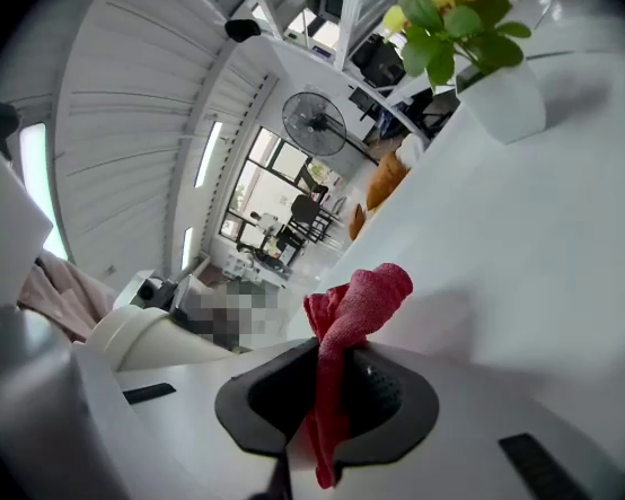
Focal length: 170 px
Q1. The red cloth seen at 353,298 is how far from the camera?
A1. 9.5cm

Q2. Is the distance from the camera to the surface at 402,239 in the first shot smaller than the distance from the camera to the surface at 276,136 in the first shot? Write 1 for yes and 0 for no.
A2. 1

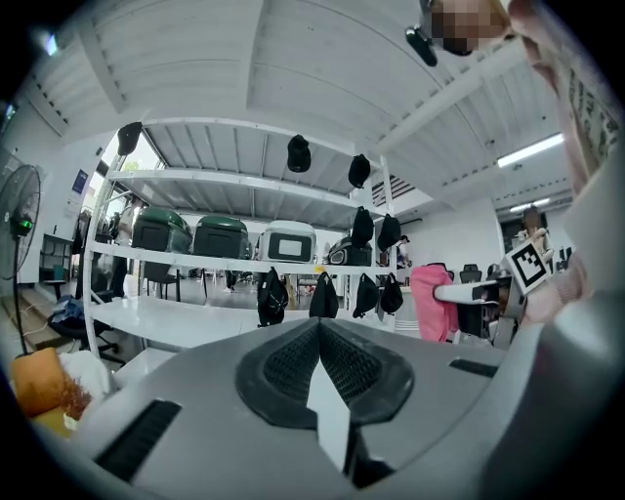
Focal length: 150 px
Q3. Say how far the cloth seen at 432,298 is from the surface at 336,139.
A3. 206.3cm

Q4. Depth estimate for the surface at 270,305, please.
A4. 60.2cm

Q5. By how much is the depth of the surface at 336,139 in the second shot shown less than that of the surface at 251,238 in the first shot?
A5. 297.4cm

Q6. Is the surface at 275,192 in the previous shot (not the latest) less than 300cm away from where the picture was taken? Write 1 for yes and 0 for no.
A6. 0

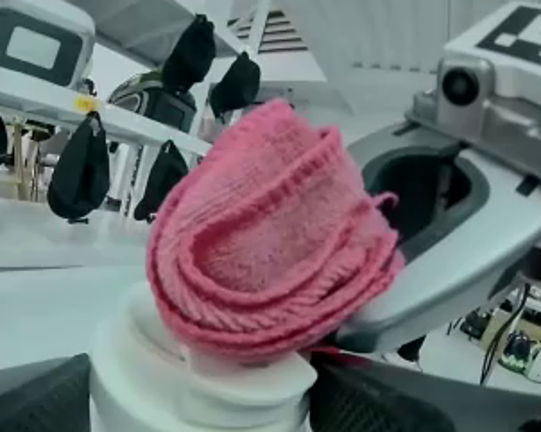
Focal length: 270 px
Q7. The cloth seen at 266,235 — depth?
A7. 6.3cm

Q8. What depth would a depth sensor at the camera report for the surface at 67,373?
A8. 5.4cm

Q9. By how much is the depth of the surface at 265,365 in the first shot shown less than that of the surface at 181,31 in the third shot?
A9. 80.7cm

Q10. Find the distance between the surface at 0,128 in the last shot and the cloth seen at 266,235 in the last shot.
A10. 61.9cm

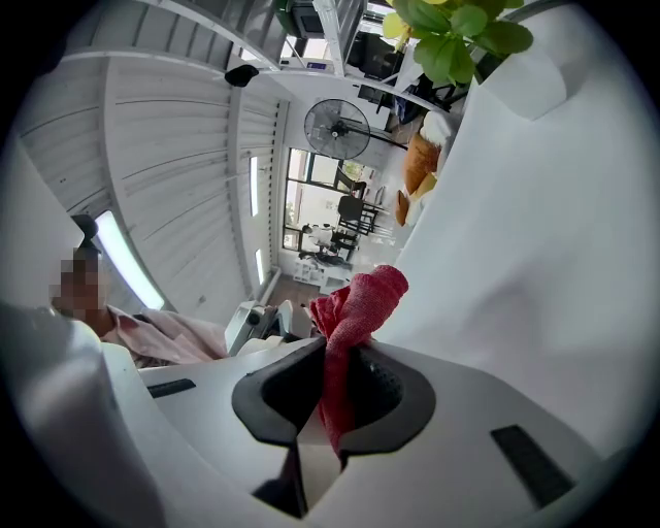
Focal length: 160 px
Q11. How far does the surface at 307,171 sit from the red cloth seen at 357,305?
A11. 476.0cm

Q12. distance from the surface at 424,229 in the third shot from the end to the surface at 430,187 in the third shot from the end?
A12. 163.6cm

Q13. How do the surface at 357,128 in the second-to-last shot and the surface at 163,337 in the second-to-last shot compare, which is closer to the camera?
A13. The surface at 163,337 in the second-to-last shot

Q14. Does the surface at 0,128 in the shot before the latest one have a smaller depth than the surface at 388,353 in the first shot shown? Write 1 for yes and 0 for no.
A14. 0

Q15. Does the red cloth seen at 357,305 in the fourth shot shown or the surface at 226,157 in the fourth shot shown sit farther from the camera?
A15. The surface at 226,157 in the fourth shot shown

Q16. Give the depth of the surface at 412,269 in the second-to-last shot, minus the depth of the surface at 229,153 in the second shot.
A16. -87.9cm

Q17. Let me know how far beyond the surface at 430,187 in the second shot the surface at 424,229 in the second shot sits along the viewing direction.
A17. 123.6cm

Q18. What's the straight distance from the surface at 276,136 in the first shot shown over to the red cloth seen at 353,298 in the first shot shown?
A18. 479.6cm

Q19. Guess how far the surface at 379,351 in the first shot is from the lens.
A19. 7.9cm

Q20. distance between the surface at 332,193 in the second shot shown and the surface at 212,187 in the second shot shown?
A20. 117.1cm

